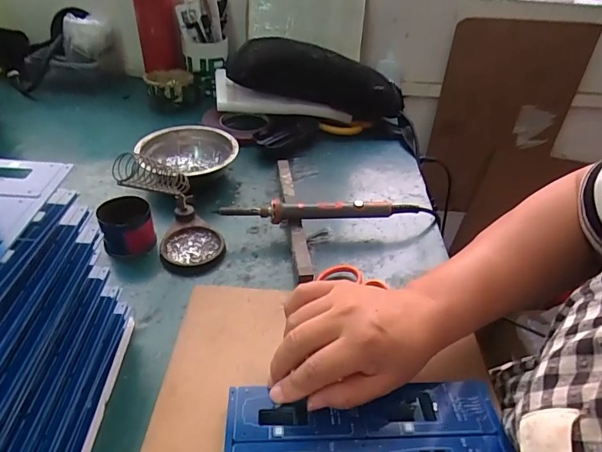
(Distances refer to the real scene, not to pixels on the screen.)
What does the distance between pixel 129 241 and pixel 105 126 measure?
1.055 ft

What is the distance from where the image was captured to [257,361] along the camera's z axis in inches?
13.68

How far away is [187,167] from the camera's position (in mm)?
538

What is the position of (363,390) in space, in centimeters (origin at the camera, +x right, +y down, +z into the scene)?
(4.2, 11.0, 28.4)

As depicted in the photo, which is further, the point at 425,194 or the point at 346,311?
the point at 425,194

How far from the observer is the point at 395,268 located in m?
0.445

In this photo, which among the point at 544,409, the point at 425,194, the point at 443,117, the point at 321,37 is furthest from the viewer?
the point at 443,117

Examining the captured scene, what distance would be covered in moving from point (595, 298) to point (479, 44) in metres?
0.554

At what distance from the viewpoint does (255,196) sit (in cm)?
52.7

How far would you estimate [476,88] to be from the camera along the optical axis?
74.0cm

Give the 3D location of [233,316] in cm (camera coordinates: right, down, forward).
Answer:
(-6.2, 8.2, 38.4)

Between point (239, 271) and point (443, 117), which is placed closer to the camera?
point (239, 271)

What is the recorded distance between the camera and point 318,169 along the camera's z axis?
22.68 inches

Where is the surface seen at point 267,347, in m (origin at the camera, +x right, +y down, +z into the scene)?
(-0.028, 0.104, 0.359)

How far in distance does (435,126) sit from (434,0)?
8.99 inches

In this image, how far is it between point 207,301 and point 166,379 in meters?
0.085

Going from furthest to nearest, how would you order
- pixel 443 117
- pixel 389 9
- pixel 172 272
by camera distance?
1. pixel 443 117
2. pixel 389 9
3. pixel 172 272

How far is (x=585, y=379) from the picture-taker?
21.7 cm

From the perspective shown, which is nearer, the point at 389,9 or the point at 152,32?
the point at 389,9

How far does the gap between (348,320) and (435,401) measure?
0.098 m

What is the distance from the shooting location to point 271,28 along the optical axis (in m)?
0.618

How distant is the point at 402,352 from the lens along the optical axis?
0.285 metres

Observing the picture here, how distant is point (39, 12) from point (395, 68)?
2.054 ft
